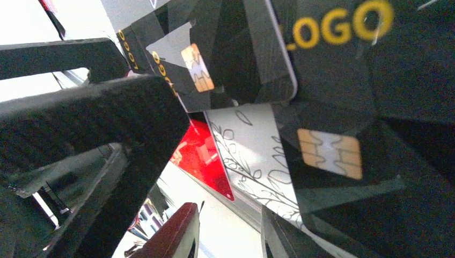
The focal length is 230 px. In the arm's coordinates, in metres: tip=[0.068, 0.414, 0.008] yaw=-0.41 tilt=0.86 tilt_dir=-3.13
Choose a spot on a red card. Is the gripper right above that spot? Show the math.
Red card: at (196, 158)
Where the gripper would land: (242, 204)
Gap right in the picture ≈ -0.020 m
Gap up in the picture ≈ 0.020 m
Picture right, in the arm's axes = (cos(yaw), sin(yaw)) = (cos(-0.41), sin(-0.41)) = (0.917, -0.399)
Picture up, in the arm's axes = (-sin(yaw), cos(yaw)) = (0.399, 0.917)
Move = gap right · picture right + gap up · picture up = -0.020 · (0.917, -0.399) + 0.020 · (0.399, 0.917) = (-0.010, 0.026) m
Target = tip + move = (0.068, 0.414) + (-0.010, 0.026) = (0.058, 0.440) m
Distance to move = √((-0.010)² + 0.026²) = 0.028 m
Lined up (within 0.02 m)? 0.028 ≥ 0.02, so no
